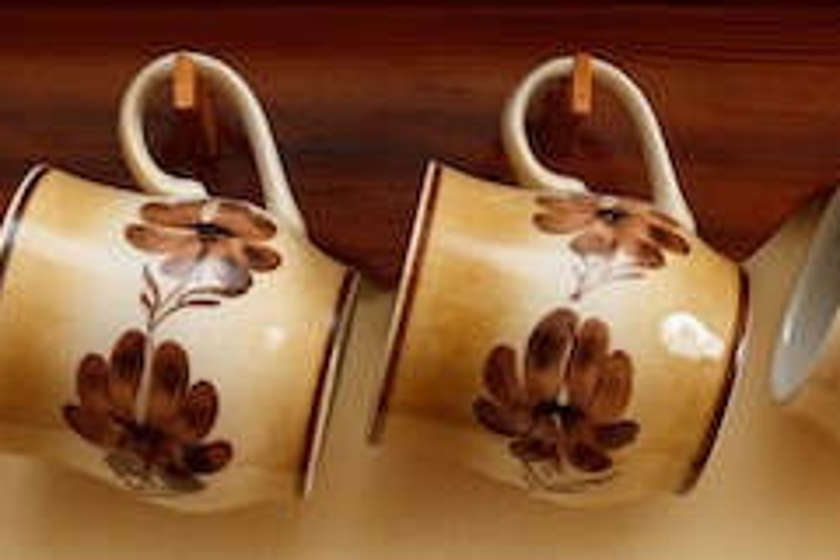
[INFO] range to the white ceramic rim seen at x=824, y=281: 33 inches.
